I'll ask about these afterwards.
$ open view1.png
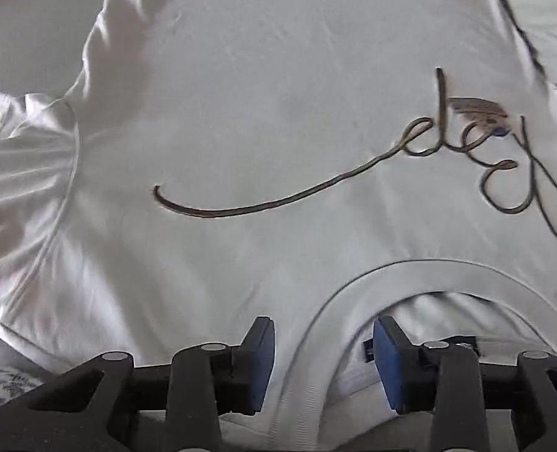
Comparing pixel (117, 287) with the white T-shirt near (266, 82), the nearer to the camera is pixel (117, 287).
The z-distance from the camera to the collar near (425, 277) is 22.4 cm.
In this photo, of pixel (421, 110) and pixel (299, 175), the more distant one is pixel (421, 110).
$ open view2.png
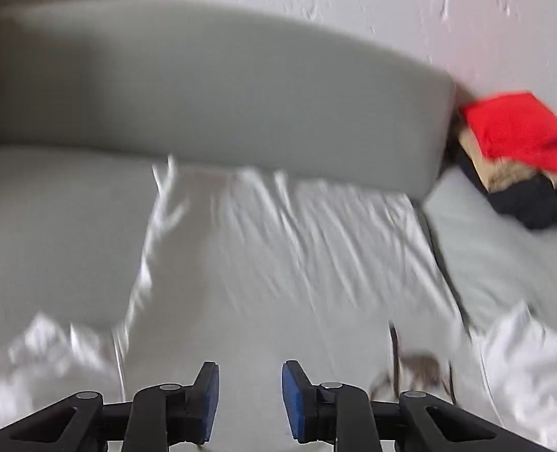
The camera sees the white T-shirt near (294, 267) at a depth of 45.0 cm.
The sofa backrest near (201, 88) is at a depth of 58.7 cm.
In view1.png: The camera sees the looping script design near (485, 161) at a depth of 28.3 cm.
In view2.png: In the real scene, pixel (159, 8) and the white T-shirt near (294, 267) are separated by 49.0 cm, point to point.
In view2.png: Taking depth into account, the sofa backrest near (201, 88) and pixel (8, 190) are 33.7 cm apart.
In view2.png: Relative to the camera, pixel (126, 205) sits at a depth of 46.9 cm.
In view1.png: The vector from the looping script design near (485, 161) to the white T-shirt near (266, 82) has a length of 16.9 cm.
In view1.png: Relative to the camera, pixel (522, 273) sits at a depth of 22.6 cm.
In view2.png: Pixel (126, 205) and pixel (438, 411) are 45.9 cm apart.
